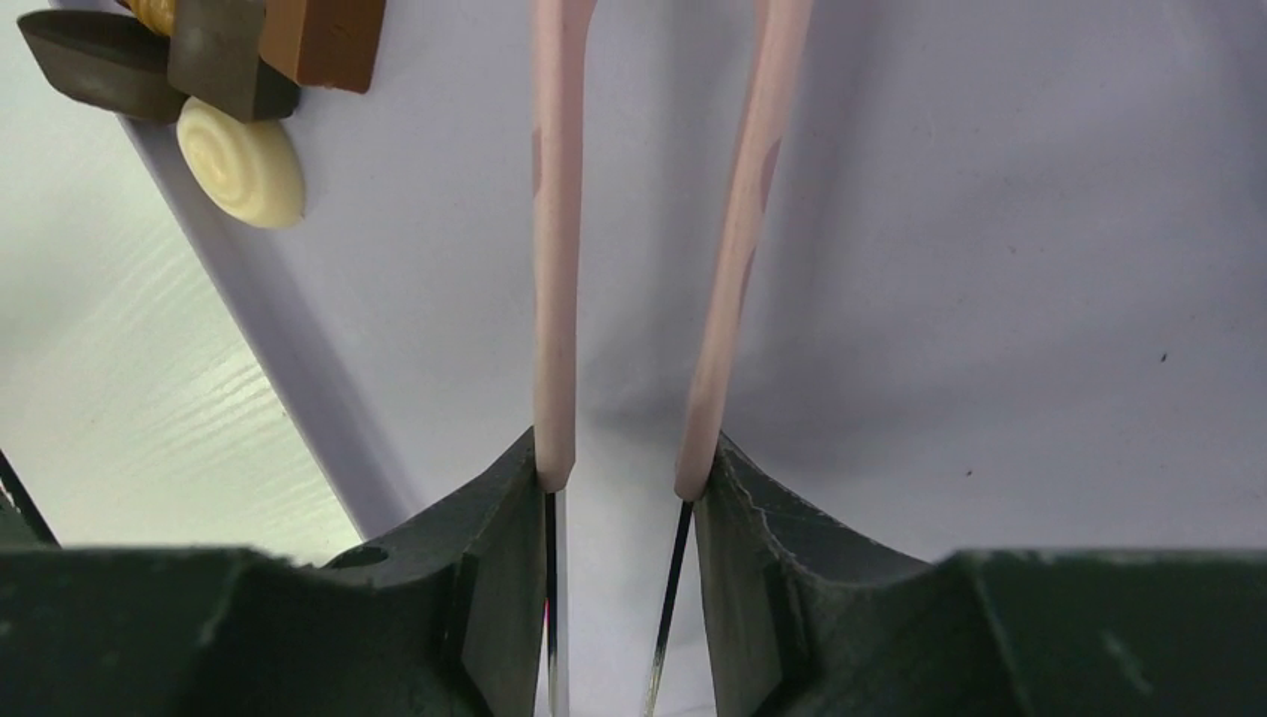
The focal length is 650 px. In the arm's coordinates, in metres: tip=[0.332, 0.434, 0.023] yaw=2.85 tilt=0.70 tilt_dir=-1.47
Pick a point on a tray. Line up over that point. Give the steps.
Tray: at (1000, 387)
Going straight down, the gripper lands at: (635, 420)
Error right in the image: about 0.077 m
Error up in the image: about 0.016 m
Image right, in the arm's axes = (cos(yaw), sin(yaw)) = (cos(2.85), sin(2.85)) = (-0.958, 0.287)
Image up, in the arm's axes = (-sin(yaw), cos(yaw)) = (-0.287, -0.958)
Move = error right * image right + error up * image up = 0.077 * (-0.958, 0.287) + 0.016 * (-0.287, -0.958) = (-0.078, 0.007) m
Goal = tip + move = (0.332, 0.434) + (-0.078, 0.007) = (0.254, 0.441) m
Distance to move = sqrt((-0.078)^2 + 0.007^2) = 0.078 m
Lined up before the move (within 0.02 m)? 0.078 >= 0.02, so no
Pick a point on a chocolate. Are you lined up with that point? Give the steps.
Chocolate: at (318, 41)
Going straight down, the gripper lands at: (635, 420)
Error right in the image: about -0.069 m
Error up in the image: about 0.087 m
Image right, in the arm's axes = (cos(yaw), sin(yaw)) = (cos(2.85), sin(2.85)) = (-0.958, 0.287)
Image up, in the arm's axes = (-sin(yaw), cos(yaw)) = (-0.287, -0.958)
Move = error right * image right + error up * image up = -0.069 * (-0.958, 0.287) + 0.087 * (-0.287, -0.958) = (0.041, -0.103) m
Goal = tip + move = (0.332, 0.434) + (0.041, -0.103) = (0.373, 0.331) m
Distance to move = sqrt(0.041^2 + (-0.103)^2) = 0.111 m
Lined up (within 0.02 m)? 0.111 >= 0.02, so no
